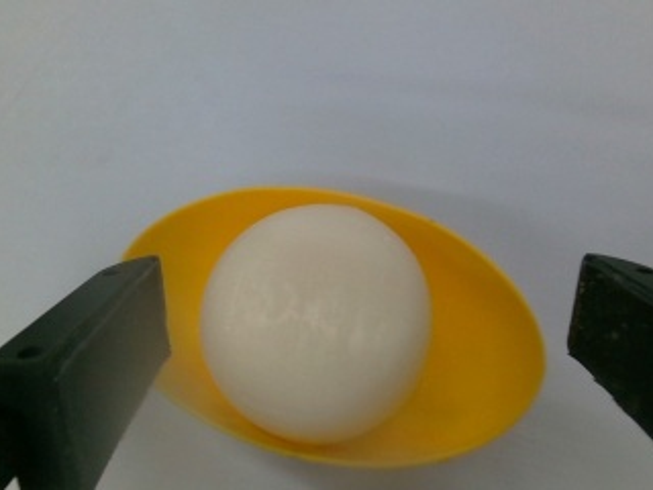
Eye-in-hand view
depth to the white egg near column 317, row 321: 11.3 cm
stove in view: no
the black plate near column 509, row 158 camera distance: not in frame
greater camera distance (the surface at column 66, row 115, the yellow egg cup near column 496, row 341): the surface at column 66, row 115
